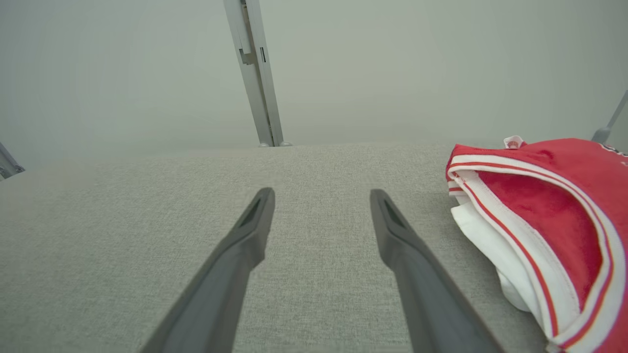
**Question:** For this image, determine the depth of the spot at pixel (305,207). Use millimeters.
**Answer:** approx. 278 mm

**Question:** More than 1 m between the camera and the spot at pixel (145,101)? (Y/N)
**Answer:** N

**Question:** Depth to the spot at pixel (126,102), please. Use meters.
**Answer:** approx. 0.700 m

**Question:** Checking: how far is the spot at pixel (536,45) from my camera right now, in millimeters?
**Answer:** approx. 559 mm

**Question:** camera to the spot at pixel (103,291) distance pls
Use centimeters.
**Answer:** approx. 21.3 cm

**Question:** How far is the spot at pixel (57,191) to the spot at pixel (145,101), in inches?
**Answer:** approx. 16.1 in

